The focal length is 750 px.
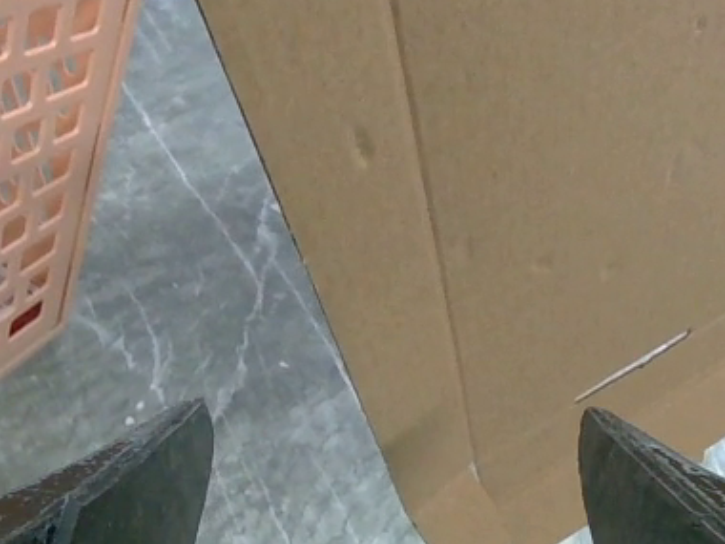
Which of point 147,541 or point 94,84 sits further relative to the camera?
point 94,84

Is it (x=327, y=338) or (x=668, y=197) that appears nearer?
(x=668, y=197)

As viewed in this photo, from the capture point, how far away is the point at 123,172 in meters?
0.48

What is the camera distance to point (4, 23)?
22.2cm

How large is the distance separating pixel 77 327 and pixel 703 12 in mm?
316

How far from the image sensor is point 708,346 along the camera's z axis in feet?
0.85

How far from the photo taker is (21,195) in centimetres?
27.6

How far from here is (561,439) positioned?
25.1cm

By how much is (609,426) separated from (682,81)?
8.3 cm

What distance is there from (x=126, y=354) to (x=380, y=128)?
10.78 inches

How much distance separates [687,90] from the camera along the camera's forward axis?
16.9 centimetres

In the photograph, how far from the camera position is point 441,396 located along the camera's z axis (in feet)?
0.66

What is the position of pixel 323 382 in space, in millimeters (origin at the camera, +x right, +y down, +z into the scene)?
(-22, 62, 414)

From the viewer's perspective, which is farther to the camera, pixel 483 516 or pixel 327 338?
pixel 327 338

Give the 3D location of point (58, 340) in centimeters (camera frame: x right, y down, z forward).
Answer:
(-14.6, 3.3, 36.5)

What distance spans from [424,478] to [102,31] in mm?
184

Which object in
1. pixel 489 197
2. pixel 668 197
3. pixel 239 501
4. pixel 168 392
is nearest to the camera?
pixel 489 197

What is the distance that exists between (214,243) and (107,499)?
37.0 cm

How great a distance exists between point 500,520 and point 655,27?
0.573 feet

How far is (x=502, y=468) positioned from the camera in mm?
245

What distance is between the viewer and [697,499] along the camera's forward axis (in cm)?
9.6

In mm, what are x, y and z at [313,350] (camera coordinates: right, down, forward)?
(-28, 45, 430)

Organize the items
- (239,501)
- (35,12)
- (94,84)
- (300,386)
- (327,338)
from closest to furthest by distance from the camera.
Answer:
(35,12), (94,84), (239,501), (300,386), (327,338)
